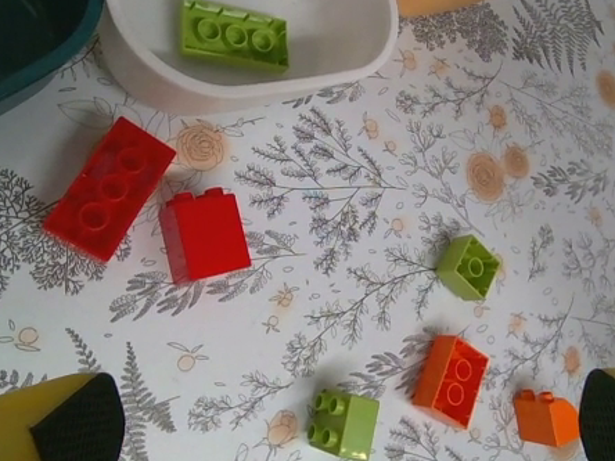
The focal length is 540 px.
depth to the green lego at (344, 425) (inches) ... 11.2
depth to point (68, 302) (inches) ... 10.3
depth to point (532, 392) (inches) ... 15.0
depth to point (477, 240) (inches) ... 14.2
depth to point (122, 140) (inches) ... 10.2
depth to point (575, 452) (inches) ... 16.0
